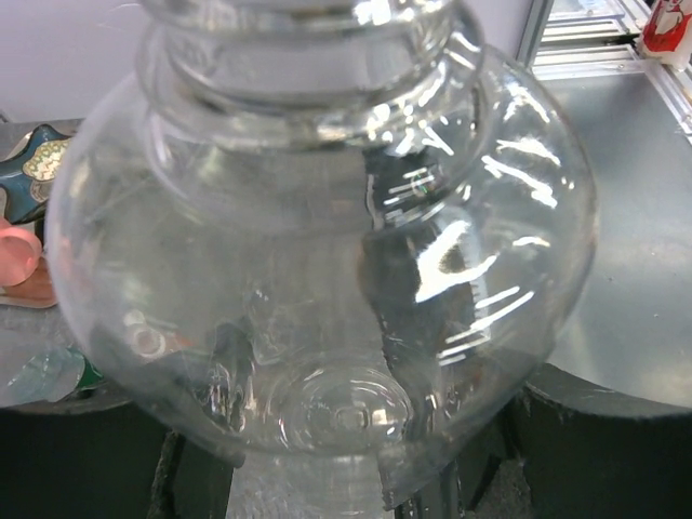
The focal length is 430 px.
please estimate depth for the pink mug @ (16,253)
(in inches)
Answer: Roughly 22.0 in
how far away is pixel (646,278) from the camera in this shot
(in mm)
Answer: Roughly 539 mm
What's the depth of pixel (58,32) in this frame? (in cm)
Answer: Roughly 69.3 cm
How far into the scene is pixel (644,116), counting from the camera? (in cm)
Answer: Roughly 69.6 cm
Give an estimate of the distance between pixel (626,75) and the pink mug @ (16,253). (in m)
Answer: Roughly 1.014 m
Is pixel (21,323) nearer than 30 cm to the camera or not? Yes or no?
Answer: No
